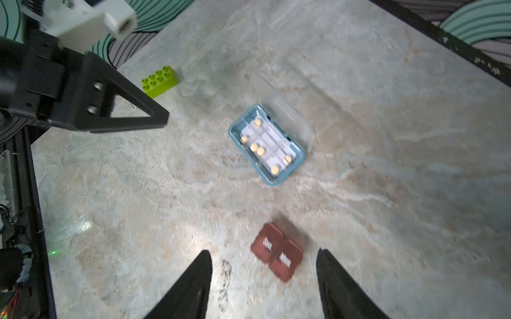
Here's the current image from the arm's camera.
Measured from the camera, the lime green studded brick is 34.4 cm away.
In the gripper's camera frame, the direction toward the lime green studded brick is up.
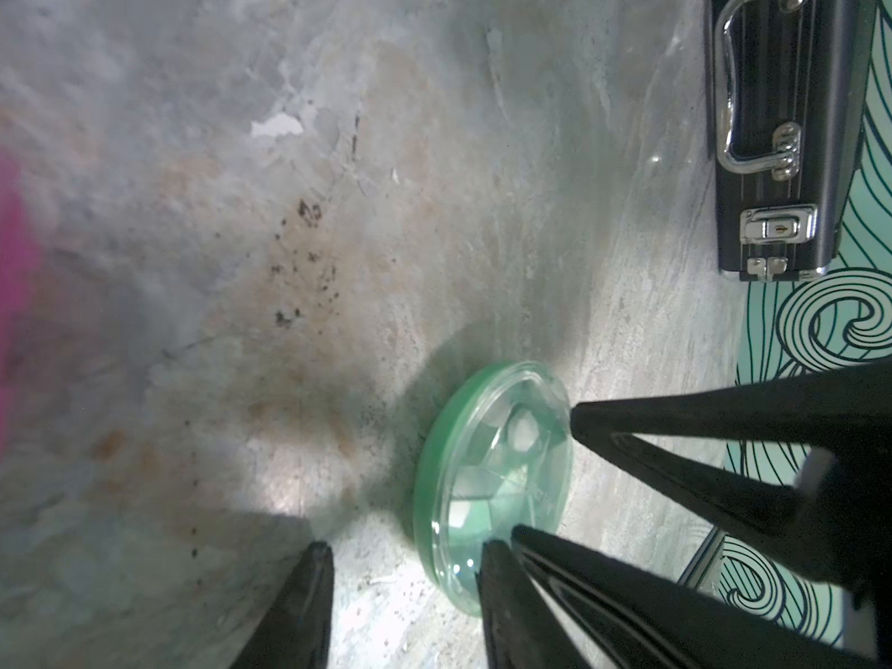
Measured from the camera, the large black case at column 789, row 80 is 23.1 cm away.
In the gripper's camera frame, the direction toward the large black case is up.
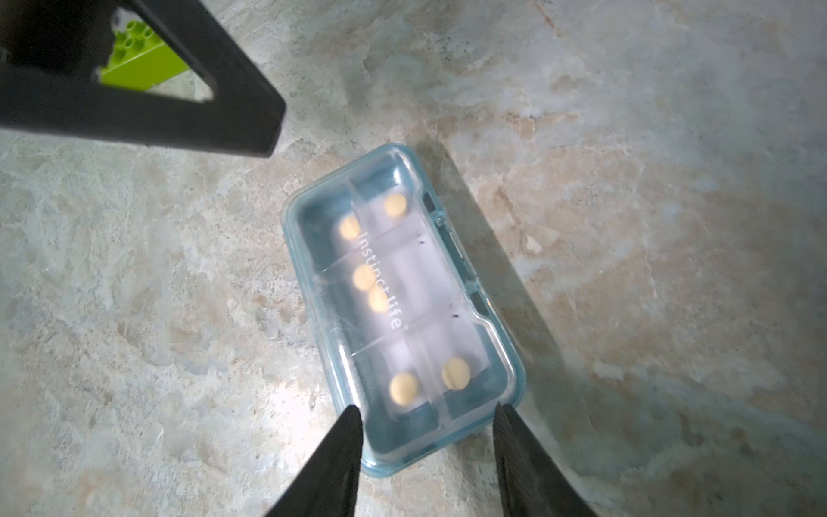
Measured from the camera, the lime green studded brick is 20.5 cm away.
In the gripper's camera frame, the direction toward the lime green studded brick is up.
